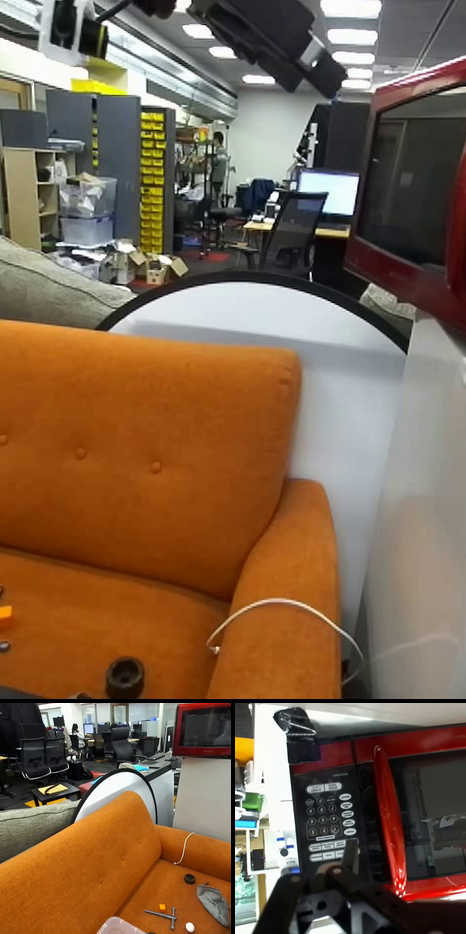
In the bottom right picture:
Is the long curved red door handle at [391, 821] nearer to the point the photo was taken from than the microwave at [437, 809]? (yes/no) Yes.
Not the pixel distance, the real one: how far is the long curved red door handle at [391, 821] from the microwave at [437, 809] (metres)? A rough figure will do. 0.09 m.
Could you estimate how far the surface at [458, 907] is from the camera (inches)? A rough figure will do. 3 in.
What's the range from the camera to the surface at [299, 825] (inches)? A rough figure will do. 13 in.
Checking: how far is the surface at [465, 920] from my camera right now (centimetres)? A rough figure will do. 8 cm.
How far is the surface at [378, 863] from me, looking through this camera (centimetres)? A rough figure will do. 33 cm.
